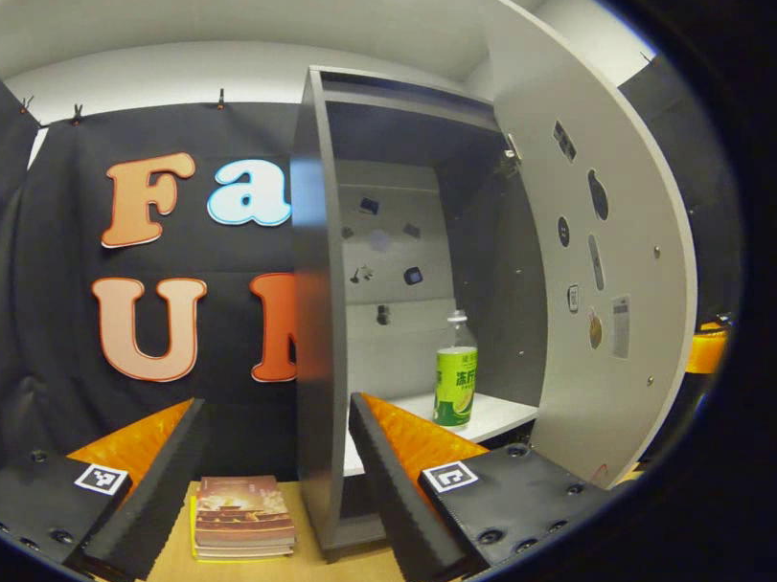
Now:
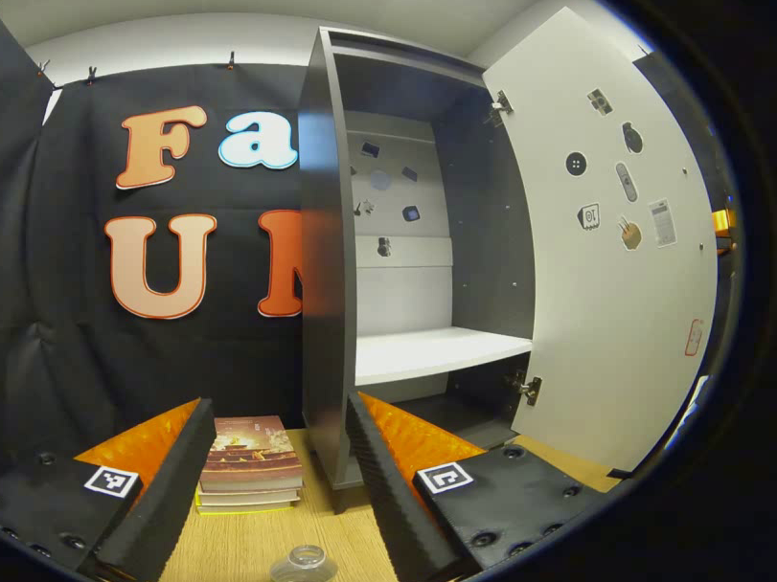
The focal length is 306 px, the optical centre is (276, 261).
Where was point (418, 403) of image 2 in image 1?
hidden
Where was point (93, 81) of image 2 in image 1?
[79, 121]
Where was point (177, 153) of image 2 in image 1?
[164, 208]
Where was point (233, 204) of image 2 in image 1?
[223, 266]
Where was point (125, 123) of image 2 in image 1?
[110, 171]
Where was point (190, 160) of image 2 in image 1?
[177, 216]
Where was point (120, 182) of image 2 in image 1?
[105, 240]
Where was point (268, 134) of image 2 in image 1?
[260, 186]
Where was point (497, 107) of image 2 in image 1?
[510, 154]
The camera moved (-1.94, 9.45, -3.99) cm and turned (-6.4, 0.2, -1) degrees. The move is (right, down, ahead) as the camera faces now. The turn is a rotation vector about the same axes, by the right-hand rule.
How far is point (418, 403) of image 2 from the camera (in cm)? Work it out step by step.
In image 1: hidden, so can't triangulate
Depth by eye: about 55.9 cm
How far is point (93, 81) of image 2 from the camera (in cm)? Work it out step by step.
In image 1: (79, 121)
Lens distortion: too large to triangulate
Depth by eye: about 79.5 cm
